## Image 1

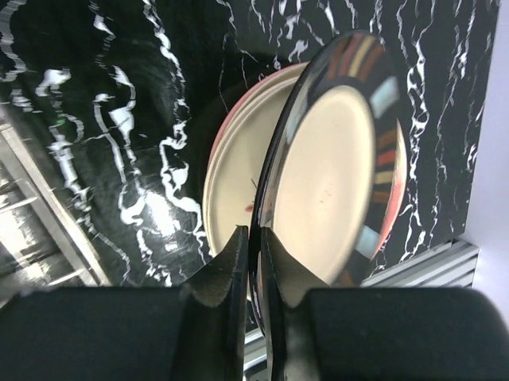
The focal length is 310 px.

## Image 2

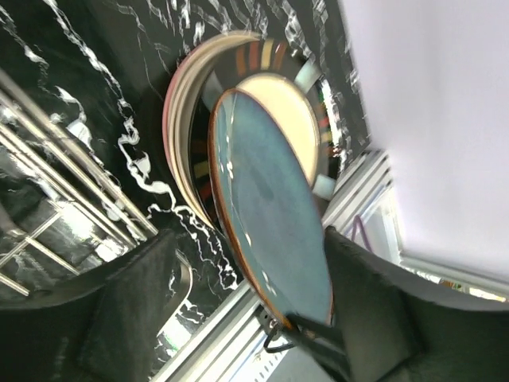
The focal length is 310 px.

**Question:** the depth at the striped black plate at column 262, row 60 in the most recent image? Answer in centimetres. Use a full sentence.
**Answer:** Seen from the camera, the striped black plate at column 262, row 60 in the most recent image lies at a depth of 30.6 cm.

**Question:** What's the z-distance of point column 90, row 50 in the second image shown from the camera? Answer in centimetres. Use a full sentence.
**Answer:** The distance between the lens and point column 90, row 50 in the second image shown is 25.6 cm.

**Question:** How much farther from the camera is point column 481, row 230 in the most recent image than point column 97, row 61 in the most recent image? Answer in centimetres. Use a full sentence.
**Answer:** The depth of point column 481, row 230 in the most recent image exceeds that of point column 97, row 61 in the most recent image by 32.2 cm.

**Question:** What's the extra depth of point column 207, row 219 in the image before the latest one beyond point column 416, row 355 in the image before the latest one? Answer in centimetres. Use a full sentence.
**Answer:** The depth gap between point column 416, row 355 in the image before the latest one and the farther point column 207, row 219 in the image before the latest one is 20.2 cm.

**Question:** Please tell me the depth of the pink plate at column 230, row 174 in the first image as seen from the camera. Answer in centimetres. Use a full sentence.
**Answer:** Along the camera's viewing axis, the pink plate at column 230, row 174 in the first image is 22.6 cm out.

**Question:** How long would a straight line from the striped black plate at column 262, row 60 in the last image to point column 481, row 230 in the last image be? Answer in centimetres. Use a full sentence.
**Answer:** distance from the striped black plate at column 262, row 60 in the last image to point column 481, row 230 in the last image is roughly 54.4 cm

